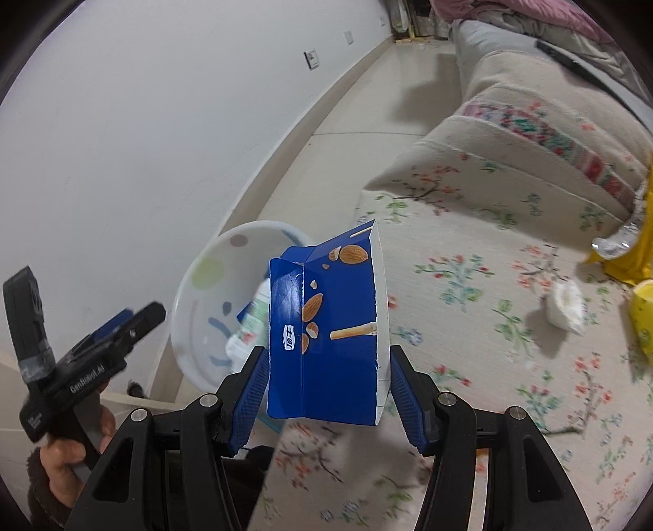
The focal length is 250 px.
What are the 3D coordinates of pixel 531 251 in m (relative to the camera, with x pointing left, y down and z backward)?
(-0.159, -0.028, -0.148)

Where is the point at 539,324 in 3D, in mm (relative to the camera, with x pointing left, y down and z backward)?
(-147, 26, -128)

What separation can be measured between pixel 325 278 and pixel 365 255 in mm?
24

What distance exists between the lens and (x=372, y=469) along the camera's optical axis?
0.127 m

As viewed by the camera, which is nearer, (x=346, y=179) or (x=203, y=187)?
(x=203, y=187)

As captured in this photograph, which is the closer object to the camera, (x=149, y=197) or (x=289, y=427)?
(x=289, y=427)

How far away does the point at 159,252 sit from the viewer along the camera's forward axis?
1.595 ft

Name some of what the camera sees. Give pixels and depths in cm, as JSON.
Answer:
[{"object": "floral cream bed cover", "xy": [490, 286], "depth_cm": 15.1}, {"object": "flattened blue almond-snack carton", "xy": [327, 327], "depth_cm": 12.2}]

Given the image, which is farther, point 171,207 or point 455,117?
point 171,207

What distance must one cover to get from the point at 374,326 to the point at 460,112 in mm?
176

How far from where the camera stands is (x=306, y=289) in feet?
0.449

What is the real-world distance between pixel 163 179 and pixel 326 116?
760mm

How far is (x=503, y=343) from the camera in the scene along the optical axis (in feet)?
0.439

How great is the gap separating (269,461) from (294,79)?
1.133 meters

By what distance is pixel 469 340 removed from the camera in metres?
0.142

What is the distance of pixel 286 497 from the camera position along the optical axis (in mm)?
131

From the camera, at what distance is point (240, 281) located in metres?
0.329

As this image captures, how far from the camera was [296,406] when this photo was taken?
119 millimetres
